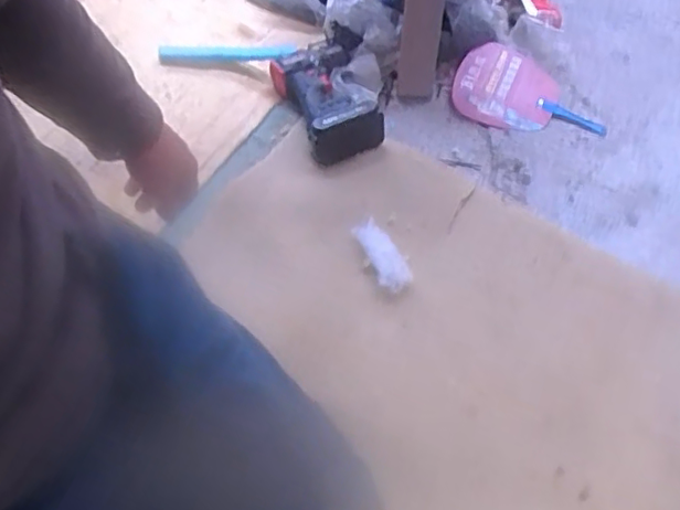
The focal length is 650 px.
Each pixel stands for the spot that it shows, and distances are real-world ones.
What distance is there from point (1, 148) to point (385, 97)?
86.7cm

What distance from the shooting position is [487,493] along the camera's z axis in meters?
0.780

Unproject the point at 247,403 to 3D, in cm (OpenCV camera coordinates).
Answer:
(-7.8, 12.7, 56.4)

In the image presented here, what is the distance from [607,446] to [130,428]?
0.591 m

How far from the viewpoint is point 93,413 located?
1.529 ft

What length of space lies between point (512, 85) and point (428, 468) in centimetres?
65.4

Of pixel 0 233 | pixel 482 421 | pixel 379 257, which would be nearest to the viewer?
pixel 0 233

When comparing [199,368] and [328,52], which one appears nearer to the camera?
[199,368]

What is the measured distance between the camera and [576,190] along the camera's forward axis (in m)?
1.004

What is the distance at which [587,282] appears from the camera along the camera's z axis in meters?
0.913

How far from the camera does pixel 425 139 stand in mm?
1041

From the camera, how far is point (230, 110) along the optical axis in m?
1.075

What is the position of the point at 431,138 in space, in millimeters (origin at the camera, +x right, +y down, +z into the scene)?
(147, -187, 1040)

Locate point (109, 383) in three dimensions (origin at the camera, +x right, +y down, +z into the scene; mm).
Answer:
(-164, 92, 478)

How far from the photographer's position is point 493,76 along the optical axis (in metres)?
1.107

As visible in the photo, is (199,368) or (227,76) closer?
(199,368)

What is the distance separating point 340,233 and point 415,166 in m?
0.169

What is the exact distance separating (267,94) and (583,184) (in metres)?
0.544

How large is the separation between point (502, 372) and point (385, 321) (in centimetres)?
16.9

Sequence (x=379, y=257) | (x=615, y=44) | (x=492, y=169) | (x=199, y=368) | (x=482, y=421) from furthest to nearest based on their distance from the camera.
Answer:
(x=615, y=44) > (x=492, y=169) > (x=379, y=257) > (x=482, y=421) > (x=199, y=368)

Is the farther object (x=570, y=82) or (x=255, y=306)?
(x=570, y=82)

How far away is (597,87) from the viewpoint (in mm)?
1116

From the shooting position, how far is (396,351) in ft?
2.816
